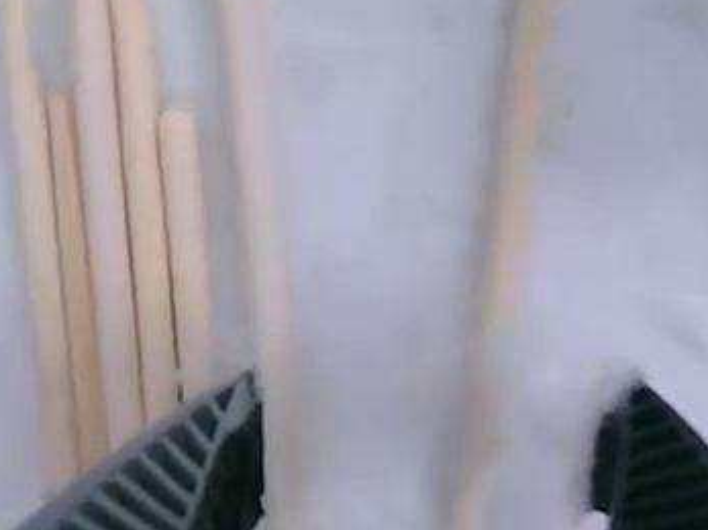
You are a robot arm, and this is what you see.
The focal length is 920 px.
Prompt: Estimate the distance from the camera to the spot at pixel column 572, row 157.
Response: It's about 13.4 cm away.

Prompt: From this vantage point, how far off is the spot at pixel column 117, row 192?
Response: Close to 13.8 cm.

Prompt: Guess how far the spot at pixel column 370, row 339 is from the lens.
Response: About 14.2 cm from the camera.

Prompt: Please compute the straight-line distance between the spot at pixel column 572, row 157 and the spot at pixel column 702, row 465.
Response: Estimated: 4.7 cm.

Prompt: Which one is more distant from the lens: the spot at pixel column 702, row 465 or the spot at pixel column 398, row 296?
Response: Probably the spot at pixel column 398, row 296.

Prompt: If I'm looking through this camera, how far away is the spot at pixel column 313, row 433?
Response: 14.7 cm, roughly.

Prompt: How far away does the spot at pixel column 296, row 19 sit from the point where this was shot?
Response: I'd say 13.1 cm.

